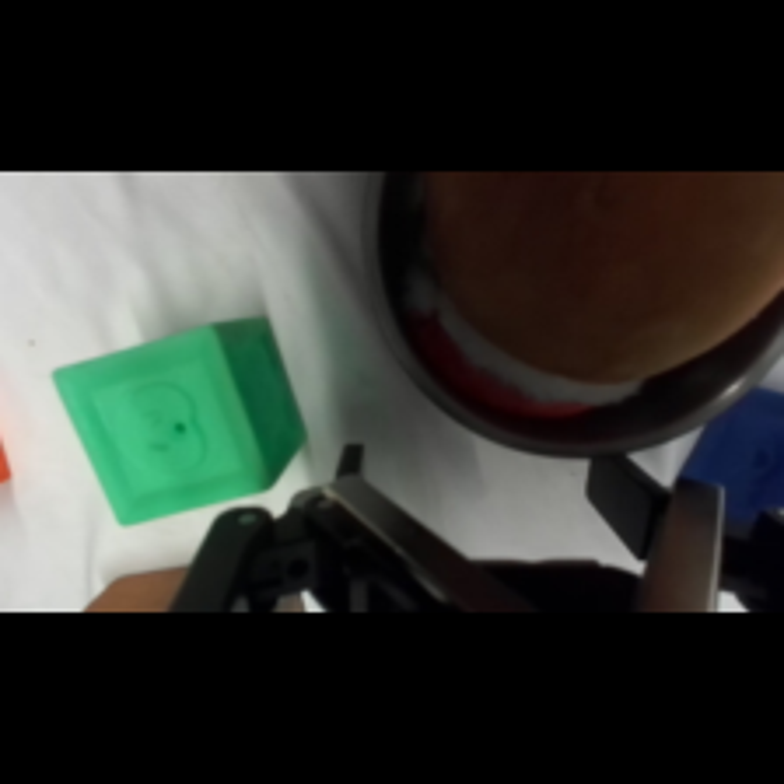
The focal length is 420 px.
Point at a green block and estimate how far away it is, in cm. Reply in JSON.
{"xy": [176, 421], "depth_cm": 13.6}
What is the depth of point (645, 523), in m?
0.116
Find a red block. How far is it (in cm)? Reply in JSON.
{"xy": [5, 460], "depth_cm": 19.2}
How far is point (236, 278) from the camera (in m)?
0.173
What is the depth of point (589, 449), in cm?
13.5
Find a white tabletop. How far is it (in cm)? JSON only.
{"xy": [194, 246], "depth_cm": 17.1}
